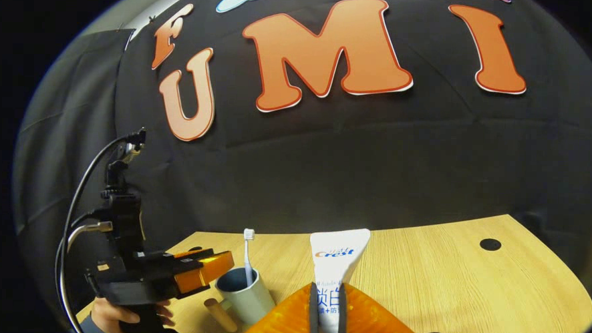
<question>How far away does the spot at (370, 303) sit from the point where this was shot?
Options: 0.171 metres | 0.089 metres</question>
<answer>0.089 metres</answer>
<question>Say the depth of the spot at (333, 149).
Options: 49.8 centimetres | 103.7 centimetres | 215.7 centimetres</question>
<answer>49.8 centimetres</answer>
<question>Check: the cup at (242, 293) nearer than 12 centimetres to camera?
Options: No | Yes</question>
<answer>No</answer>
